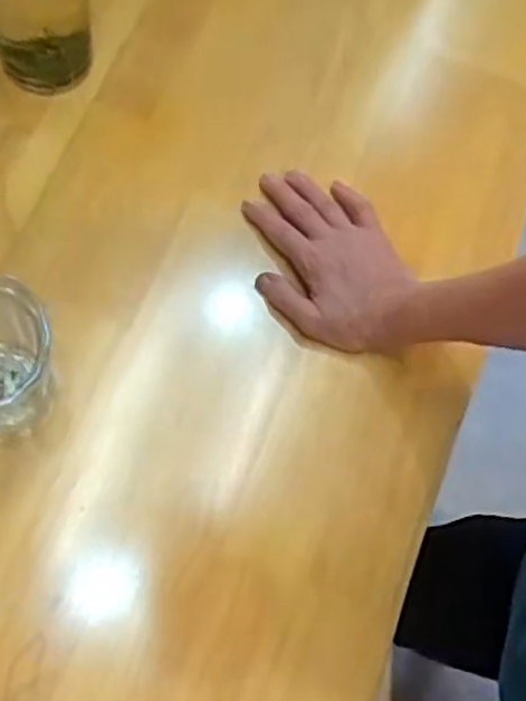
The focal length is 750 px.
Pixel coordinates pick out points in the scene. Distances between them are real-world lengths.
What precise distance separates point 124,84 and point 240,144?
4.34 inches

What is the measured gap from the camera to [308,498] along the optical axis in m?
0.546

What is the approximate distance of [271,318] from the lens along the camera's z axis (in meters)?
0.594

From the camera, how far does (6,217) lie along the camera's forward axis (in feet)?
1.963

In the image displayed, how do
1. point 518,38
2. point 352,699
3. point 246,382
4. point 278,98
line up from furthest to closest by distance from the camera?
1. point 518,38
2. point 278,98
3. point 246,382
4. point 352,699

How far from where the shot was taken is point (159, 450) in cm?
53.5

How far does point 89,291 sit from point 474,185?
0.359 metres

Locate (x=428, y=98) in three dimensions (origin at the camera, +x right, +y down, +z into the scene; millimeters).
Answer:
(143, -221, 694)

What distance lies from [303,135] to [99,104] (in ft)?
0.573

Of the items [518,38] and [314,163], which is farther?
[518,38]

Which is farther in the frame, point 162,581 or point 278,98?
point 278,98

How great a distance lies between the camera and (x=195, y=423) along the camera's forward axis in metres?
0.548

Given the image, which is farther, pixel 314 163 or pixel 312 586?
pixel 314 163

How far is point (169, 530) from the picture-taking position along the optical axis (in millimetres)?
523

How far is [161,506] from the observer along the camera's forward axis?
52.4 centimetres

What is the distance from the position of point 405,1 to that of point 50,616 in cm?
70.7

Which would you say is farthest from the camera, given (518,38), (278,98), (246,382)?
(518,38)

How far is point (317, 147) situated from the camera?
666 millimetres

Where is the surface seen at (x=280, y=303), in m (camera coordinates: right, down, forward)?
(0.013, -0.036, 0.594)

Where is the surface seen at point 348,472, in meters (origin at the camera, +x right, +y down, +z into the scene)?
(0.062, 0.091, 0.558)

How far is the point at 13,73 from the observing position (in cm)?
62.3

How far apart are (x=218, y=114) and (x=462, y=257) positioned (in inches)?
10.27

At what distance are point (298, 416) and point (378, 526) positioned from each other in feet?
0.321
